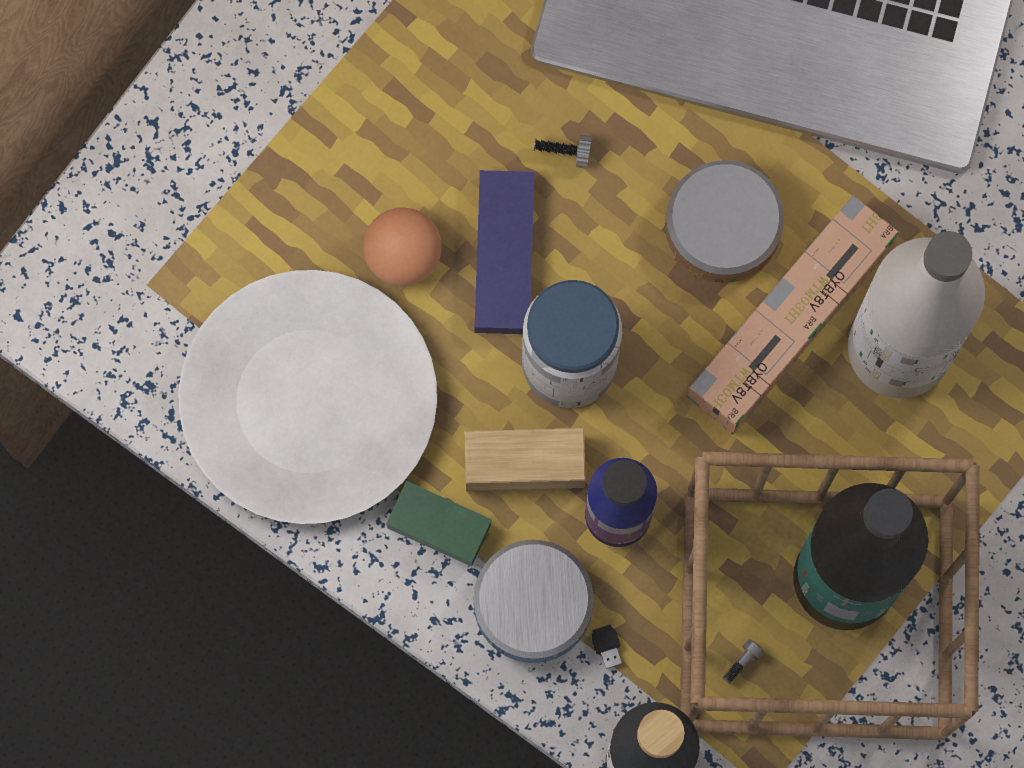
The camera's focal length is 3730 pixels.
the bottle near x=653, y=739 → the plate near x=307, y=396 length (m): 0.43
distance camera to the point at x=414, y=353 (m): 2.68
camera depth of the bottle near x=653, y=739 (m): 2.42
